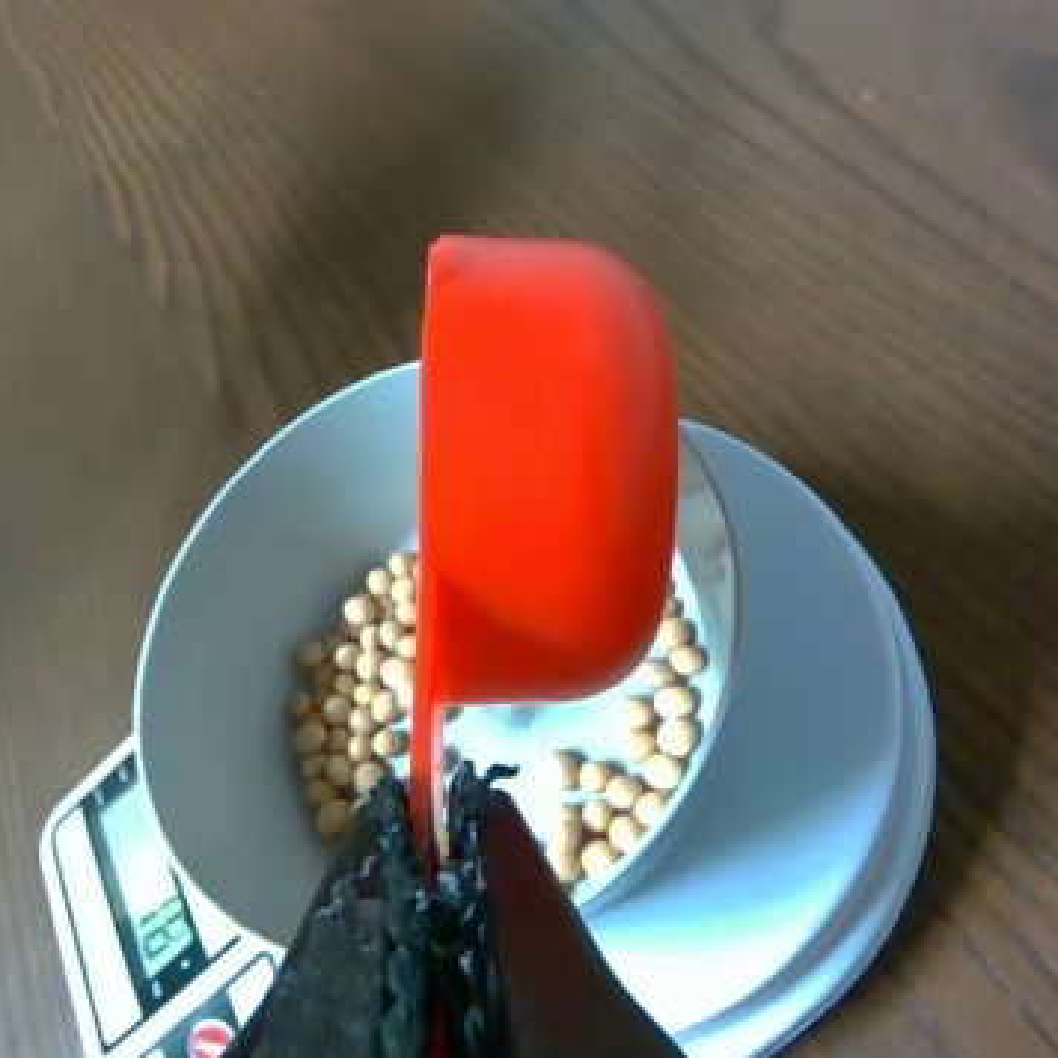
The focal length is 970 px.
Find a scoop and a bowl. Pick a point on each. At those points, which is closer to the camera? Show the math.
Scoop: pixel (551, 429), depth ≈ 10.5 cm
Bowl: pixel (307, 518), depth ≈ 22.1 cm
Comparison: 10.5 < 22.1
Closer to the camera: scoop
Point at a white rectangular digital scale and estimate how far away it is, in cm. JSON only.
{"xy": [167, 970], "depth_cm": 23.8}
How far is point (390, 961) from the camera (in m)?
0.068
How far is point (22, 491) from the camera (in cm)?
39.7
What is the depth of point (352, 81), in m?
0.438
